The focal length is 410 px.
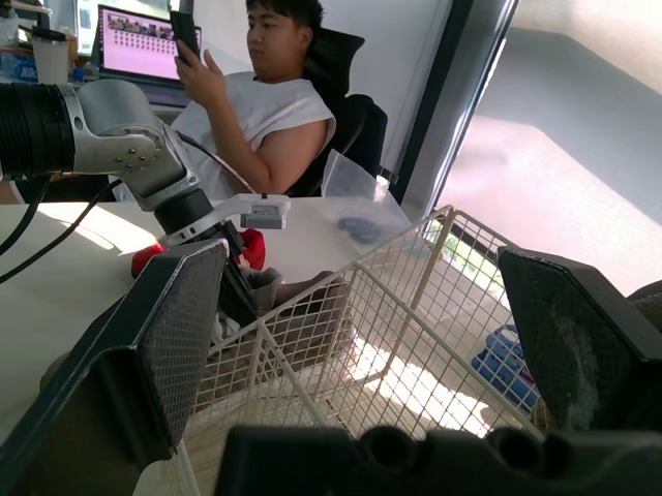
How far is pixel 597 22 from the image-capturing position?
84.0 centimetres

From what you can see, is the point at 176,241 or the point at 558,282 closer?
the point at 558,282

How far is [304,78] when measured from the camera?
1.07m

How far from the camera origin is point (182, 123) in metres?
1.05

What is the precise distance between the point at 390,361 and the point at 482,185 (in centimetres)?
79.4

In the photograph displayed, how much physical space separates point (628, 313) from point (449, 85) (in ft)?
3.55

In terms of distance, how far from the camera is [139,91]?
0.31m

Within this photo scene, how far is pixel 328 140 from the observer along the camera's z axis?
101.0 cm

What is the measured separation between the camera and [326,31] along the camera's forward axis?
1.03m

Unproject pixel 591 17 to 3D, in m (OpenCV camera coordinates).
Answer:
(0.547, -0.486, 0.847)

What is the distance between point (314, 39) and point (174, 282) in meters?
1.11

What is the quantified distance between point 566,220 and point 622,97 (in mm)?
269

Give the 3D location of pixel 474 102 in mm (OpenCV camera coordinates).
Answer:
(367, -373, 1044)

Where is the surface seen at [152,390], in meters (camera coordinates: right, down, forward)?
(-0.029, 0.023, 0.064)

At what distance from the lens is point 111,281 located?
1.542ft

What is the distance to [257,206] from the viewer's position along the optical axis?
347 millimetres

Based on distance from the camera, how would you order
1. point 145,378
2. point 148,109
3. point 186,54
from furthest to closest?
point 186,54
point 148,109
point 145,378

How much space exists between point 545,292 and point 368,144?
974 mm

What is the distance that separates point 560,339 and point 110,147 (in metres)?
0.31

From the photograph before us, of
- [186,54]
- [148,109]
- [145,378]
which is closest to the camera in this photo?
[145,378]

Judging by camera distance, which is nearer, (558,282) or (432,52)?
(558,282)

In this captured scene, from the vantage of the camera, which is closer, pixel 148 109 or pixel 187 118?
pixel 148 109

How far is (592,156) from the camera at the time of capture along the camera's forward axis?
2.822 feet
